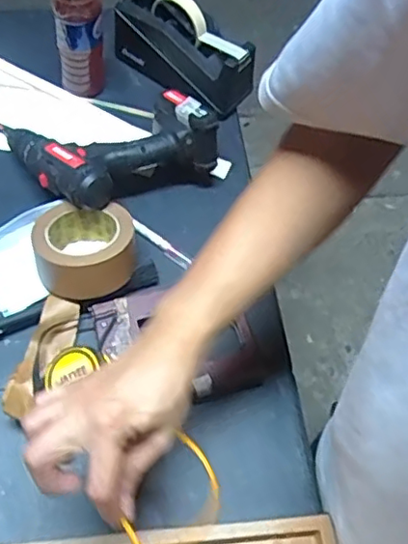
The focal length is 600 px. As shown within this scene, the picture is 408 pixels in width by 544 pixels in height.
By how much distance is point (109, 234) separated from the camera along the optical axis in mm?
690

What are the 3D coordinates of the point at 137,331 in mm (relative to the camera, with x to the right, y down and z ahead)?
(-72, 63, 650)

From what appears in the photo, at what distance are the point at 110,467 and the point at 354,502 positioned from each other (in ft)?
0.57

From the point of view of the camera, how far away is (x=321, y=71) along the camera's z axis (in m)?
0.36

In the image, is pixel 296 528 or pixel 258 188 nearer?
pixel 258 188

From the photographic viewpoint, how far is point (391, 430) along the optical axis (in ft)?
1.24

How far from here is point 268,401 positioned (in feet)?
2.14

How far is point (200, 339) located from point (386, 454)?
0.14 m

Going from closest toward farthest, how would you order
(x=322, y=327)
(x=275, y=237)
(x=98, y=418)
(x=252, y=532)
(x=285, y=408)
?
(x=98, y=418) < (x=275, y=237) < (x=252, y=532) < (x=285, y=408) < (x=322, y=327)

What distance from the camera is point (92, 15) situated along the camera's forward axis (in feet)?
2.33

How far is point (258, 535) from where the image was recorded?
1.858 ft

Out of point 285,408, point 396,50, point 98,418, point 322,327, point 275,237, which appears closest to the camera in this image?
point 396,50

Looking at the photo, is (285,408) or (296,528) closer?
(296,528)

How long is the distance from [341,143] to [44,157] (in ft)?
1.18

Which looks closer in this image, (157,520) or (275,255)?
(275,255)

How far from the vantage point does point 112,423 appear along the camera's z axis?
40.7 centimetres

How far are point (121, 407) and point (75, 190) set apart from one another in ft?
1.01

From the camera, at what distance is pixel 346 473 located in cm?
44.9

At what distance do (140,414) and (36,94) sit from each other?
0.60 metres

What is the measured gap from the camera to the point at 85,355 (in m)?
0.60

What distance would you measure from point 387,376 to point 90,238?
41.7 cm

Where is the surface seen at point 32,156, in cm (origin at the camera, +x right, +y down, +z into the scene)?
(-20.6, -13.9, 69.4)

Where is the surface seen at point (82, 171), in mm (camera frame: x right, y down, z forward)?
(-134, -110, 643)
